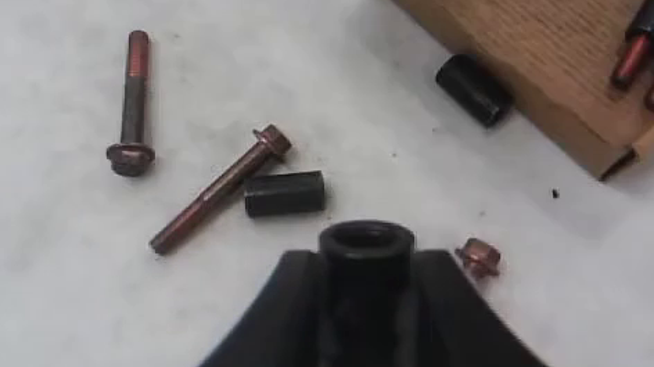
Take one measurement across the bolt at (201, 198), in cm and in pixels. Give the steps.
Real size ≈ 7.3 cm
Opposite edges: (149, 241), (283, 133)
Size in the image = √((283 − 149)² + (241 − 133)²) = 172 px
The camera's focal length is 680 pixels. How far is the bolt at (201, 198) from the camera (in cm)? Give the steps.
Distance = focal length × real size ÷ size in the image = 680 × 7.3 ÷ 172 = 28.9 cm
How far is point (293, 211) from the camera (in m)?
0.291
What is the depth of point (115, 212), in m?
0.304
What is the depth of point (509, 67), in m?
0.288
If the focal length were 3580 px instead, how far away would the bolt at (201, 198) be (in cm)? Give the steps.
Distance = focal length × real size ÷ size in the image = 3580 × 7.3 ÷ 172 = 151.9 cm
